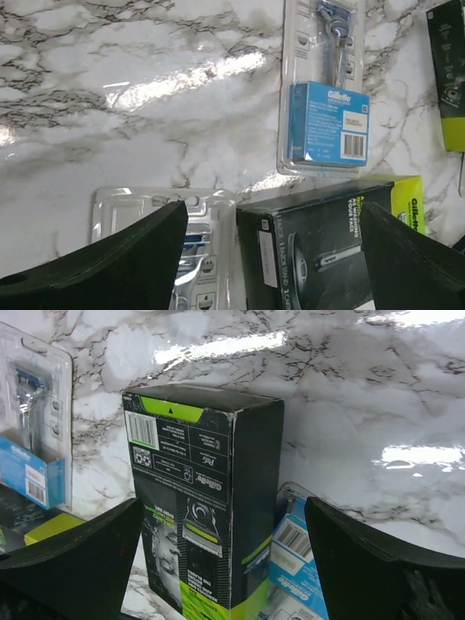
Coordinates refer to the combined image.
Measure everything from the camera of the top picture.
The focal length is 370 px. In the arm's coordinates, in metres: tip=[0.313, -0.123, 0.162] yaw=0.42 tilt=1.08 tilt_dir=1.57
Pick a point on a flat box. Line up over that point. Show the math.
Flat box: pixel (315, 254)
Where the gripper would land: (156, 199)
Gap right in the picture: about 0.103 m
Gap up in the picture: about -0.043 m
Picture right, in the arm's axes = (cos(yaw), sin(yaw)) = (cos(0.42), sin(0.42)) = (0.913, 0.408)
Picture up, in the arm's axes = (-sin(yaw), cos(yaw)) = (-0.408, 0.913)
Move = gap right * picture right + gap up * picture up = 0.103 * (0.913, 0.408) + (-0.043) * (-0.408, 0.913) = (0.112, 0.003) m
Goal = tip + move = (0.313, -0.123) + (0.112, 0.003) = (0.425, -0.120) m
Distance to move = sqrt(0.112^2 + 0.003^2) = 0.112 m
Lined up before the move (within 0.02 m)? 0.112 >= 0.02, so no
